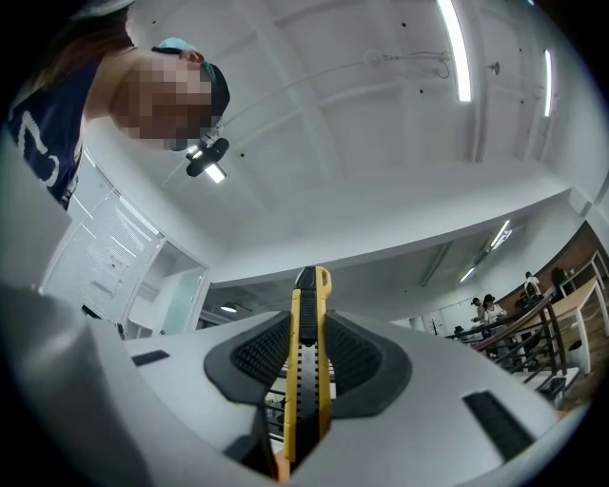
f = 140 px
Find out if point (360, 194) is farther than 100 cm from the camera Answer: yes
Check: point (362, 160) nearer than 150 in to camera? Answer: yes
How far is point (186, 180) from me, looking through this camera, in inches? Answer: 90.4 in.
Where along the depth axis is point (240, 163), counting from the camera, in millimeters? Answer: 2218 mm or so.
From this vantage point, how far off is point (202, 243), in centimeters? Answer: The depth is 246.5 cm.
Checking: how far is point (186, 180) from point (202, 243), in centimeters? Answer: It's about 134.5 cm.
